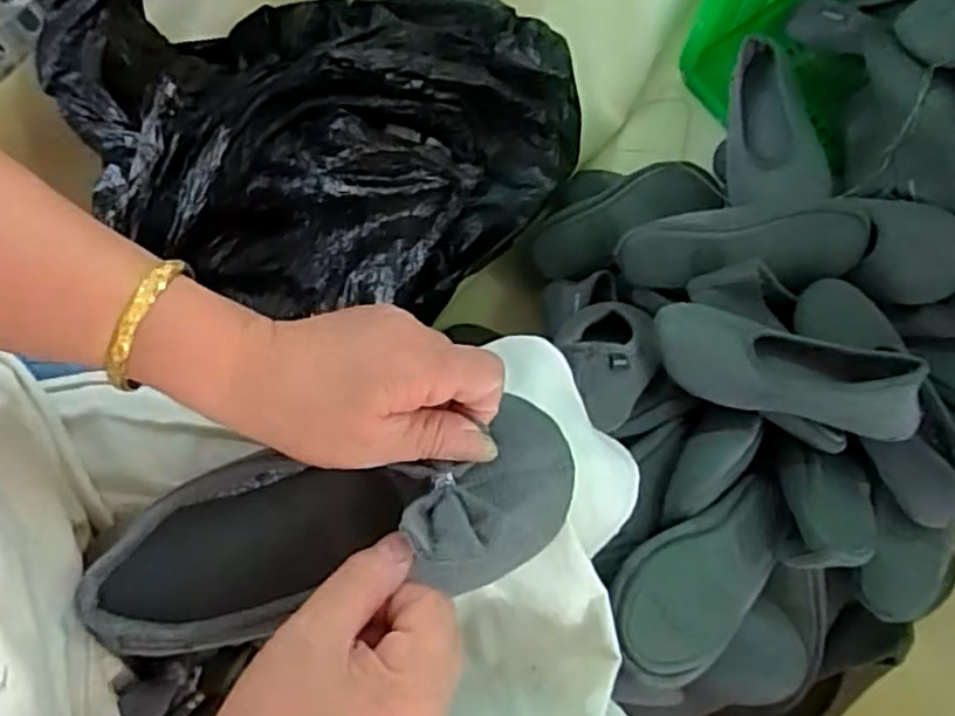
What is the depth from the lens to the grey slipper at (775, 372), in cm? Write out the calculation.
Edges: (658, 343), (920, 407)
True size parallel to the image plane: about 23.5 cm
Apparent size = sqrt((920 - 658)^2 + (407 - 343)^2) = 270 px
Focal length: about 760 px
Depth = focal length * true size / apparent size = 760 * 23.5 / 270 = 66.1 cm
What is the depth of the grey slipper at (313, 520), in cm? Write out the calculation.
Edges: (75, 594), (574, 475)
True size parallel to the image plane: about 24.0 cm
Apparent size = sqrt((574 - 75)^2 + (594 - 475)^2) = 513 px
Depth = focal length * true size / apparent size = 760 * 24.0 / 513 = 35.6 cm
